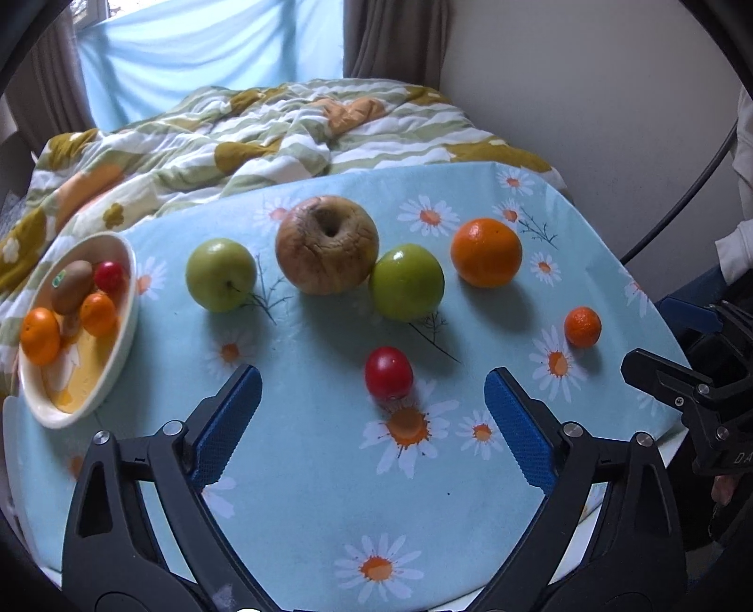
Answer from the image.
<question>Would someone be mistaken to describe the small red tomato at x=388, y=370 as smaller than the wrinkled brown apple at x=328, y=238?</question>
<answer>no</answer>
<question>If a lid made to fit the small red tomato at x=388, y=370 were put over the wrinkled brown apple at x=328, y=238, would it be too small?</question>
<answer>yes</answer>
